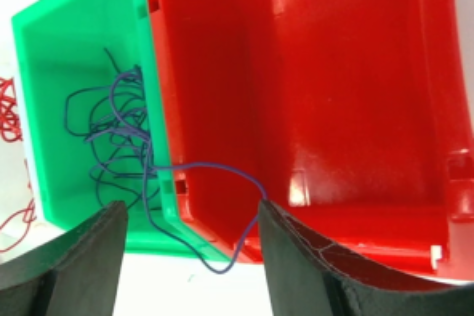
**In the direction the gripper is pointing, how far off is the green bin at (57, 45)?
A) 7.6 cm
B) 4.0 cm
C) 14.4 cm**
C)

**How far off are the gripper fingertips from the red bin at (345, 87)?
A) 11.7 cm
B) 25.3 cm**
A)

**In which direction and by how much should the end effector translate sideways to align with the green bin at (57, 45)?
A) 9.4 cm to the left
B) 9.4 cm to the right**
A)

